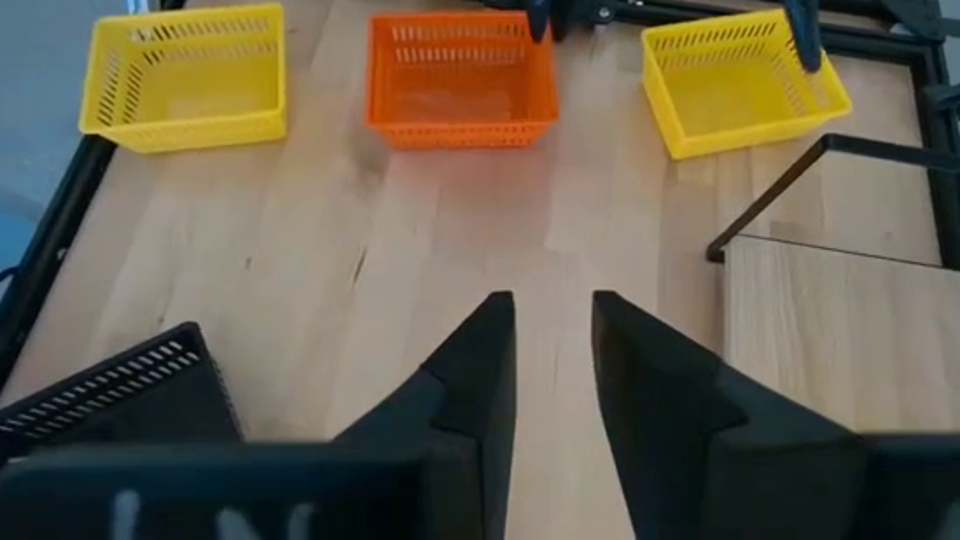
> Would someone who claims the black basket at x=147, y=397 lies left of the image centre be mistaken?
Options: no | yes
no
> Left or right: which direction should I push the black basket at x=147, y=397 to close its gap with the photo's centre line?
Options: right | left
right
